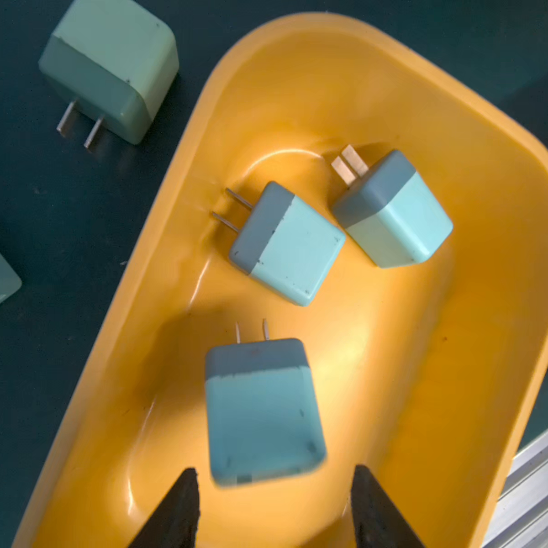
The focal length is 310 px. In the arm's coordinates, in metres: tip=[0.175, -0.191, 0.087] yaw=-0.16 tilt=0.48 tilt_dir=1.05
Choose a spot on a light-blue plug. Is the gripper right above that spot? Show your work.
Light-blue plug: pixel (260, 408)
Going straight down, the gripper lands at: (275, 461)
Gap right in the picture ~ -0.004 m
Gap up in the picture ~ 0.014 m
Picture right, in the arm's axes = (cos(yaw), sin(yaw)) = (cos(-0.16), sin(-0.16)) = (0.987, -0.159)
Picture up, in the arm's axes = (-sin(yaw), cos(yaw)) = (0.159, 0.987)
Move = gap right * picture right + gap up * picture up = -0.004 * (0.987, -0.159) + 0.014 * (0.159, 0.987) = (-0.002, 0.014) m
Target = tip + move = (0.175, -0.191) + (-0.002, 0.014) = (0.173, -0.177) m
Distance to move = sqrt((-0.002)**2 + 0.014**2) = 0.014 m
Lined up (within 0.02 m)? 0.014 < 0.02, so yes
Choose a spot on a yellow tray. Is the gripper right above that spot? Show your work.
Yellow tray: pixel (507, 238)
Going straight down, the gripper lands at: (275, 461)
Gap right in the picture ~ 0.117 m
Gap up in the picture ~ 0.072 m
Picture right, in the arm's axes = (cos(yaw), sin(yaw)) = (cos(-0.16), sin(-0.16)) = (0.987, -0.159)
Picture up, in the arm's axes = (-sin(yaw), cos(yaw)) = (0.159, 0.987)
Move = gap right * picture right + gap up * picture up = 0.117 * (0.987, -0.159) + 0.072 * (0.159, 0.987) = (0.127, 0.052) m
Target = tip + move = (0.175, -0.191) + (0.127, 0.052) = (0.302, -0.139) m
Distance to move = sqrt(0.127**2 + 0.052**2) = 0.137 m
Lined up (within 0.02 m)? 0.137 >= 0.02, so no
